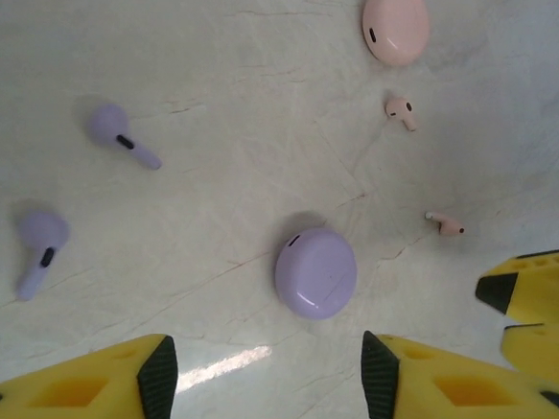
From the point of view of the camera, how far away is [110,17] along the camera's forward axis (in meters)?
0.154

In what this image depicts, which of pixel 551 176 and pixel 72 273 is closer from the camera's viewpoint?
pixel 72 273

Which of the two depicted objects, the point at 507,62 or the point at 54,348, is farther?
the point at 507,62

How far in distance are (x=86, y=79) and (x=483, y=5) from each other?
1.072 ft

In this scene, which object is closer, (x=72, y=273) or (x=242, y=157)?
(x=72, y=273)

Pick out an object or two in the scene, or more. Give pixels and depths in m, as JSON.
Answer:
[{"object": "closed pink case", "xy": [396, 24], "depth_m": 0.229}, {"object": "closed round purple charging case", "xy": [315, 271], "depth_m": 0.195}]

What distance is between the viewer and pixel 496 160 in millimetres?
339

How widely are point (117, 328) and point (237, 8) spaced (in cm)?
16.2

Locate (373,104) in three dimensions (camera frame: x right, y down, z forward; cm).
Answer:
(6.1, -6.8, 24.6)

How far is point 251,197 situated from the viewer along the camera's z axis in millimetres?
195

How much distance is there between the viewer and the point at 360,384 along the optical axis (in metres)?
0.244

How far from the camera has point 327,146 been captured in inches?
8.81

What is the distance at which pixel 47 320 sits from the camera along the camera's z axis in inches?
5.61

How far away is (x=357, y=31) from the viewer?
0.236 metres

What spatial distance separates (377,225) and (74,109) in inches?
7.31

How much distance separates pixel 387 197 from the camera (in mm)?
256

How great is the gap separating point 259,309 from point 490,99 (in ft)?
0.911

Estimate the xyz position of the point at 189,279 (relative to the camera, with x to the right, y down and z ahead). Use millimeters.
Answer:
(-43, 33, 176)
